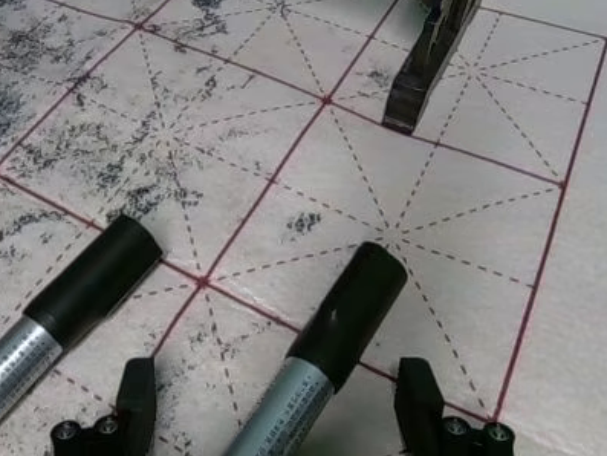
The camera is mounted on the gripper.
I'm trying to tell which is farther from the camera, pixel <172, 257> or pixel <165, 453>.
It would be pixel <172, 257>.

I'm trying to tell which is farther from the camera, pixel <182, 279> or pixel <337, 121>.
It would be pixel <337, 121>.

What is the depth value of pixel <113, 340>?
The camera is 7.4in from pixel <113, 340>.

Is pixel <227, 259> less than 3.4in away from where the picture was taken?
No

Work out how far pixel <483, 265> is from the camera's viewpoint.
Around 8.2in.

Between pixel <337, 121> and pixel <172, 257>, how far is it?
Approximately 3.5in.

